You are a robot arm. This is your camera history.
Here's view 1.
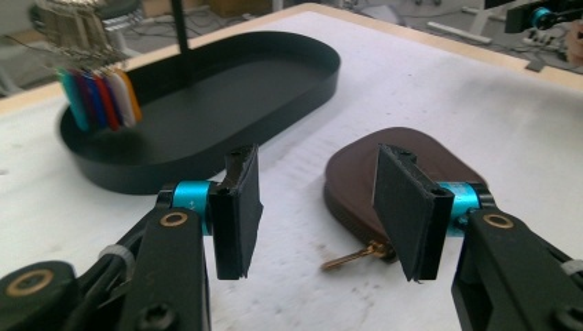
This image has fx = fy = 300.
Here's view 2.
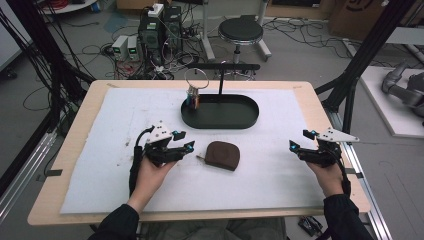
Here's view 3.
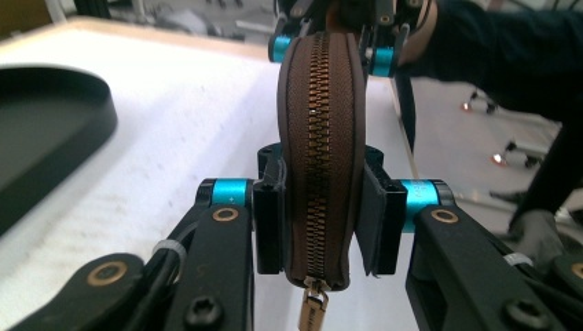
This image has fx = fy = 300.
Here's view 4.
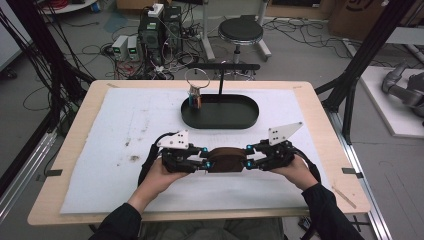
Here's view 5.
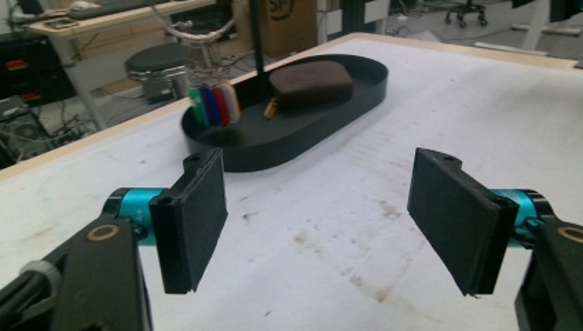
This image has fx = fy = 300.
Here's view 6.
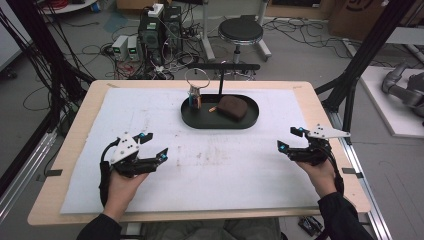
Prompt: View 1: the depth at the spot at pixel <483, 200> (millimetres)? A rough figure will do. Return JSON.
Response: {"estimate_mm": 80}

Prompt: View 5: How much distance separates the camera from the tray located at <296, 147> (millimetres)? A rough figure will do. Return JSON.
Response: {"estimate_mm": 305}

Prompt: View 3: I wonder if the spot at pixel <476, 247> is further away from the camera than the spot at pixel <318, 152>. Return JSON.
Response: {"estimate": false}

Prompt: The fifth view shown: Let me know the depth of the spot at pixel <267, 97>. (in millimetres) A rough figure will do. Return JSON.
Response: {"estimate_mm": 431}

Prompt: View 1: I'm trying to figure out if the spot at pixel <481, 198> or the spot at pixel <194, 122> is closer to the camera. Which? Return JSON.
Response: {"estimate": "spot at pixel <481, 198>"}

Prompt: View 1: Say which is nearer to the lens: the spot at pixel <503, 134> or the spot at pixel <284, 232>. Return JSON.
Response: {"estimate": "spot at pixel <284, 232>"}

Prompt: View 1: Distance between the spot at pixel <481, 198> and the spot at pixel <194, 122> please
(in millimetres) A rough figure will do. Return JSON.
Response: {"estimate_mm": 263}

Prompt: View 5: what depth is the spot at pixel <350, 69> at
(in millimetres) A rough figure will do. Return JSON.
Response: {"estimate_mm": 467}

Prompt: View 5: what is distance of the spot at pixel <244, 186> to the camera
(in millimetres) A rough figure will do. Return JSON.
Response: {"estimate_mm": 280}

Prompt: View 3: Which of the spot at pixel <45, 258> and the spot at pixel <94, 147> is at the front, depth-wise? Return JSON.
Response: {"estimate": "spot at pixel <45, 258>"}

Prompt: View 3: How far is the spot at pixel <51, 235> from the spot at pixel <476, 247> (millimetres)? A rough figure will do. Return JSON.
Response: {"estimate_mm": 238}

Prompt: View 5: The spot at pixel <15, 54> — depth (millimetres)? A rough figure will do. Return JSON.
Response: {"estimate_mm": 1961}

